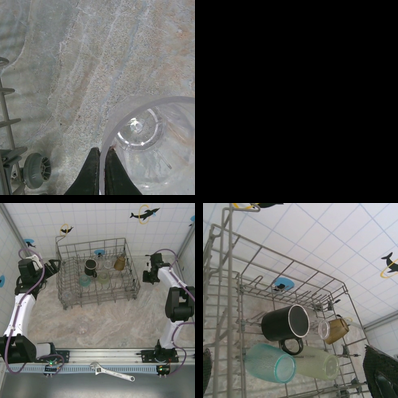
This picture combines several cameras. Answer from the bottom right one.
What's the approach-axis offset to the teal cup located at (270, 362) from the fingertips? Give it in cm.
14.3
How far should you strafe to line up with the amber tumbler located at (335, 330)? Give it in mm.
154 right
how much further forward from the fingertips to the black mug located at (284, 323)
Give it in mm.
224
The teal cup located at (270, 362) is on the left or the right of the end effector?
left
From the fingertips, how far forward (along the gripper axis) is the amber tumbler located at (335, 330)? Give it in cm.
33.6
